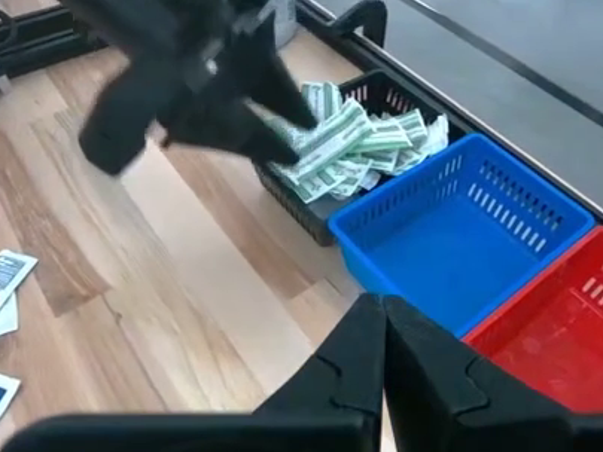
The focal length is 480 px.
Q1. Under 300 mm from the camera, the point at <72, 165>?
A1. nope

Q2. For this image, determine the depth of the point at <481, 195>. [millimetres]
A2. 384

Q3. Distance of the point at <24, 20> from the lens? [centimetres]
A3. 53.3

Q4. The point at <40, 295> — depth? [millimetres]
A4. 353

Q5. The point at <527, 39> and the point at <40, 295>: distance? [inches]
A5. 91.2

